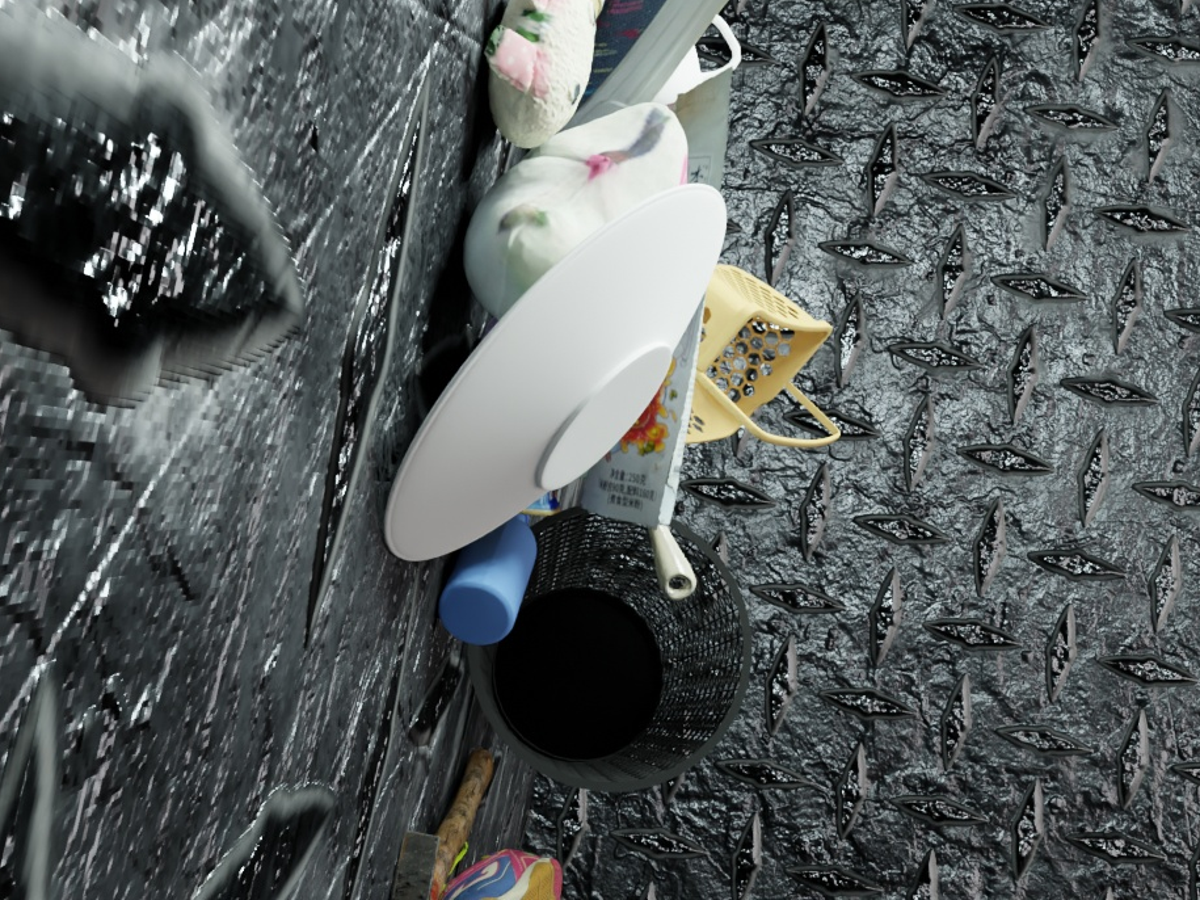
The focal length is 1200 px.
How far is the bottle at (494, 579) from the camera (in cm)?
78.7
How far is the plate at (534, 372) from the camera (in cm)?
57.5
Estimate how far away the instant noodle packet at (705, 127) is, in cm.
75.1
